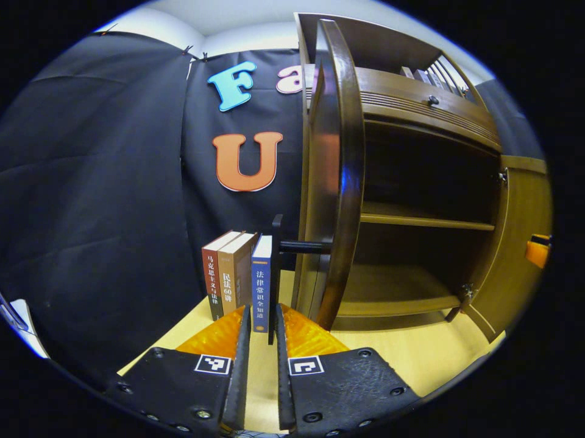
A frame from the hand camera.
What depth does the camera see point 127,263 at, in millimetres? Roughly 493 millimetres.
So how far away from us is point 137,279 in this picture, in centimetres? Approximately 52.9 centimetres.
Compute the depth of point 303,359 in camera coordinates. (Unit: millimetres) About 67 millimetres from the camera.
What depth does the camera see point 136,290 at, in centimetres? It's 52.0 centimetres away.
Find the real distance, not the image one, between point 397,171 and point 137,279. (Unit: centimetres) About 106.7 centimetres.
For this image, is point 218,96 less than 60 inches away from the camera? Yes
